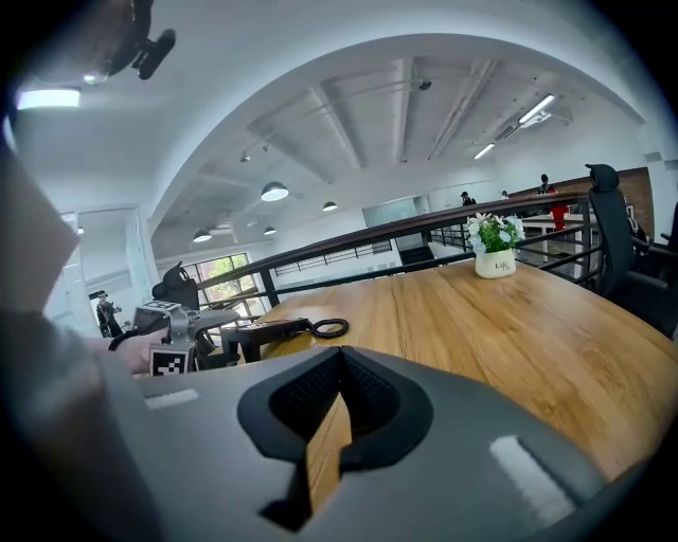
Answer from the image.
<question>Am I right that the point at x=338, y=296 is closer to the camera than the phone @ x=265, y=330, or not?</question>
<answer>No.</answer>
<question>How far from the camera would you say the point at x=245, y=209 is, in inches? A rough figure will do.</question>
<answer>181 inches.</answer>
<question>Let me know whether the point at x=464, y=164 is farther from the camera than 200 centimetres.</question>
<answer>Yes.</answer>
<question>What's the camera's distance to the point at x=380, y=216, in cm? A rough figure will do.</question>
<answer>571 centimetres.</answer>
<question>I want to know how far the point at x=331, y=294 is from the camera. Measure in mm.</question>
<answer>679 millimetres.</answer>
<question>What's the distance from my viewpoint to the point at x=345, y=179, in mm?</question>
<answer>5179 millimetres.</answer>
